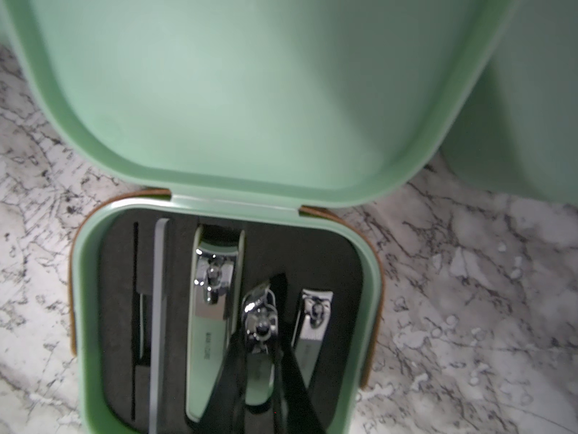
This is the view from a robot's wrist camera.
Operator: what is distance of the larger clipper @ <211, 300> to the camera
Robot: That's 9 cm.
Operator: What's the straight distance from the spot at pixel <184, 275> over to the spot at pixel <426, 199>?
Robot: The distance is about 10 cm.
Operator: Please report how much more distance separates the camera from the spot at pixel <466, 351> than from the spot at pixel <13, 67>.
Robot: Roughly 5 cm.
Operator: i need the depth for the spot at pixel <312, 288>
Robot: Maybe 9 cm.
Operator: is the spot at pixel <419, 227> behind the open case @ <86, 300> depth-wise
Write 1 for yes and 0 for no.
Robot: 1
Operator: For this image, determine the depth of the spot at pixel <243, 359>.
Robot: Its depth is about 8 cm.
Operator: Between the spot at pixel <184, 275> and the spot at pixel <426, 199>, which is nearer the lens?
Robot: Going with the spot at pixel <184, 275>.
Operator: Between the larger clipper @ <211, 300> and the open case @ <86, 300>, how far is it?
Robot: Close to 5 cm.
